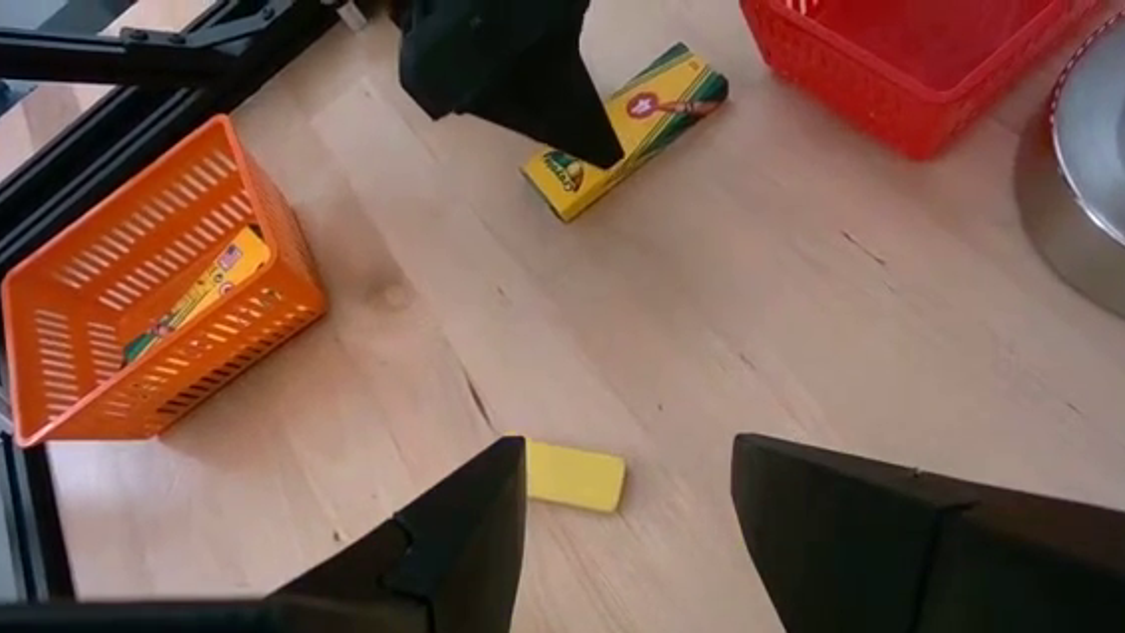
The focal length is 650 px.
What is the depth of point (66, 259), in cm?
34.8
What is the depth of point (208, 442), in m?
0.334
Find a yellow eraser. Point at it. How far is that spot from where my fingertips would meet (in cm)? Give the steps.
Where the fingertips would meet: at (640, 468), depth ~ 10.9 cm
Yellow eraser: at (572, 476), depth ~ 25.5 cm
Forward = object depth - fingertip depth = 25.5 - 10.9 = 14.6 cm
Right of the fingertips ~ -1.2 cm
Down from the fingertips ~ 2.8 cm
Total distance = sqrt(forward**2 + right**2 + down**2) = sqrt(14.6**2 + (-1.2)**2 + 2.8**2) = 14.9 cm
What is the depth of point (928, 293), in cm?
24.4
